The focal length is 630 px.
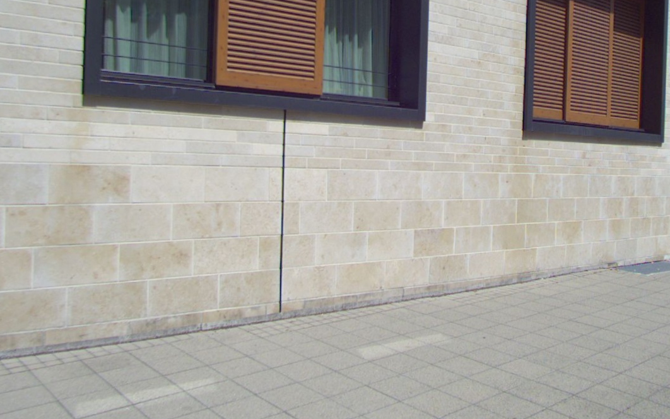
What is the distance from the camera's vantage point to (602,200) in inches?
299

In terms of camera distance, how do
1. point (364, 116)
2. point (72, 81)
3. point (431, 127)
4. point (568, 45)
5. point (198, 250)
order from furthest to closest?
point (568, 45)
point (431, 127)
point (364, 116)
point (198, 250)
point (72, 81)

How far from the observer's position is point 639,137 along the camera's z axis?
796cm

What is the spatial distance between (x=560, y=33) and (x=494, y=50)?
58.3 inches

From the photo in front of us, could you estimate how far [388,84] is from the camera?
20.0 feet

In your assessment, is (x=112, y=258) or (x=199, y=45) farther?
(x=199, y=45)

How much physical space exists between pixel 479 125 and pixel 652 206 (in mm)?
3537

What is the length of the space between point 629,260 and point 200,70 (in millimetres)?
5975

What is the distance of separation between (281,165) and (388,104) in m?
1.45

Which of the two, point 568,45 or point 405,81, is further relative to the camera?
point 568,45

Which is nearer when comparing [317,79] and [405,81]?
[317,79]

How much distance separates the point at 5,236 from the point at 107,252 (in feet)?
2.06

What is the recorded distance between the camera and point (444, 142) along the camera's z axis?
20.1 ft

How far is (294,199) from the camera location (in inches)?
209

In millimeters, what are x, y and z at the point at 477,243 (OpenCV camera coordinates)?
(1492, 341, 6456)

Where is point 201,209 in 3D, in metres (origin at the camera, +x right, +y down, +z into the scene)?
(-1.02, -0.01, 4.91)

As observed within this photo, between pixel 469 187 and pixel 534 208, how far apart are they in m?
1.03

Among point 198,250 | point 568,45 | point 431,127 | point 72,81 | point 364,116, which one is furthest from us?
point 568,45

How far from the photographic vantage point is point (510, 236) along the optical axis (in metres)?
6.71

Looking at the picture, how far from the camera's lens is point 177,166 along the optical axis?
4817 mm

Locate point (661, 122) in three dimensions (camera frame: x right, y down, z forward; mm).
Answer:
(4527, -1155, 8310)

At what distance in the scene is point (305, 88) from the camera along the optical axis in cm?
545

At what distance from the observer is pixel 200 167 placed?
4910mm
